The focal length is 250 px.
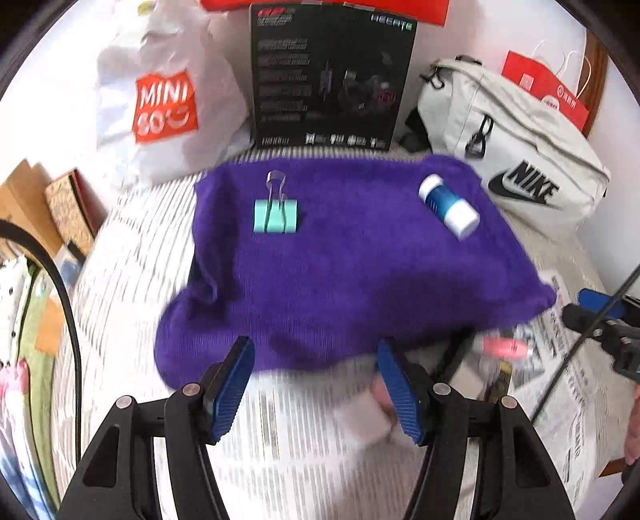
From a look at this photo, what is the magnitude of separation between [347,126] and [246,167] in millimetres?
170

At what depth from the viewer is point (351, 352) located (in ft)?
0.567

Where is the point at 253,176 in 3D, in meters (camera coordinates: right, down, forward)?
(-0.071, -0.114, 0.254)

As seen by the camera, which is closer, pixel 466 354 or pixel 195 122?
pixel 466 354

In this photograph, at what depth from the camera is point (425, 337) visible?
18.0cm

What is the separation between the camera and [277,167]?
25.5 cm

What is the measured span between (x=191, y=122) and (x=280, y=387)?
0.936 feet

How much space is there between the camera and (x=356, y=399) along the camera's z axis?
145mm

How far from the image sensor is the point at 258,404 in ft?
0.507

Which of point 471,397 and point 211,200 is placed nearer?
point 471,397

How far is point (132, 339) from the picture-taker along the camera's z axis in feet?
0.546

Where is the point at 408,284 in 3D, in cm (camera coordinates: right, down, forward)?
(8.2, 0.6, 20.9)

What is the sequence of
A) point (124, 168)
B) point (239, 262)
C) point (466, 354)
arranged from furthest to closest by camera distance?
point (124, 168) > point (239, 262) > point (466, 354)

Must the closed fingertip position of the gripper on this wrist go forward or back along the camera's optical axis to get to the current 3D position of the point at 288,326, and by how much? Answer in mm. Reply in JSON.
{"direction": "forward", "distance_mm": 53}

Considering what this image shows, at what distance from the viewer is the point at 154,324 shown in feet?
0.580

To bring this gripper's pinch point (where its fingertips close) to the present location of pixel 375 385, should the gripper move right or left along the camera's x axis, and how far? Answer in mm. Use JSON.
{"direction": "right", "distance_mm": 41}

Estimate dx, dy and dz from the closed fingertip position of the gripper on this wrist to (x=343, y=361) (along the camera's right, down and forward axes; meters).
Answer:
(0.020, 0.027, 0.043)

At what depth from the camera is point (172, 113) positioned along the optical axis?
18.9cm

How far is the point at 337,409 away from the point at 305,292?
0.314 feet

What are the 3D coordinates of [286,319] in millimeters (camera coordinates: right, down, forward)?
(-23, 32, 187)

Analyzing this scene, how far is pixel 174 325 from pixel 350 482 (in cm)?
16.1

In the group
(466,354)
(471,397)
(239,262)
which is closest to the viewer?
(471,397)

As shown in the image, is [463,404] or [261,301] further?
[261,301]

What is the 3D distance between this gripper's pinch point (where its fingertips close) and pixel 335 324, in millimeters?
57

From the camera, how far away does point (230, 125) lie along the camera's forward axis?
270 mm

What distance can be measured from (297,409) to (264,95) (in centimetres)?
35.8

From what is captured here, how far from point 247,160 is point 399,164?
21.0 centimetres
